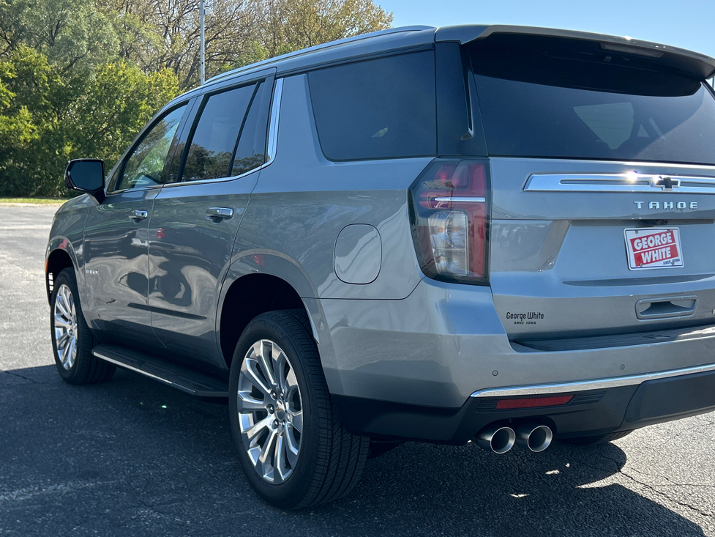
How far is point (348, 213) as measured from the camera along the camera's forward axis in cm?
349

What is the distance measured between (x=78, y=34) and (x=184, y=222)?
156ft

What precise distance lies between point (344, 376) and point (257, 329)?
66 centimetres

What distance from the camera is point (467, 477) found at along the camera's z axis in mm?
4329

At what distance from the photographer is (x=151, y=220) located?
517 centimetres

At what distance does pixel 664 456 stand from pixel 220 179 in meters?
2.81

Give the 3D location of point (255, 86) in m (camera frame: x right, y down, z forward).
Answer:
(-0.53, -0.94, 4.61)

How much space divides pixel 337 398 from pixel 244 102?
1.87m

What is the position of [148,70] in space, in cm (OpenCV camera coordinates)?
(-1346, -1278, 5800)

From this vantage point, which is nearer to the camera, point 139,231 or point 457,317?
point 457,317

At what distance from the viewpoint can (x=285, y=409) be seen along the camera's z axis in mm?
3874

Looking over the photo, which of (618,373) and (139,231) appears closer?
(618,373)

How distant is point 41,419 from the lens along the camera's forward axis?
211 inches

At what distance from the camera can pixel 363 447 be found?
366cm

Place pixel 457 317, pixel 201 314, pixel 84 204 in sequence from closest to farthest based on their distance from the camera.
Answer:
pixel 457 317 < pixel 201 314 < pixel 84 204

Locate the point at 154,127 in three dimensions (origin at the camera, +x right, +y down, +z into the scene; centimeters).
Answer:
(-131, -91, 576)

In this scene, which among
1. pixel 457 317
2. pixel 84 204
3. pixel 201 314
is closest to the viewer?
pixel 457 317

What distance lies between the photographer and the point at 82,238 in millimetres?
6145

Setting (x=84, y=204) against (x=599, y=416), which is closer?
(x=599, y=416)

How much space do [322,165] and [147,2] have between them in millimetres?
57905

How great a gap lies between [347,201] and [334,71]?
796 mm

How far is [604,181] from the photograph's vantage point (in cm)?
331

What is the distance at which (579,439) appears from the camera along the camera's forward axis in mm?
4030
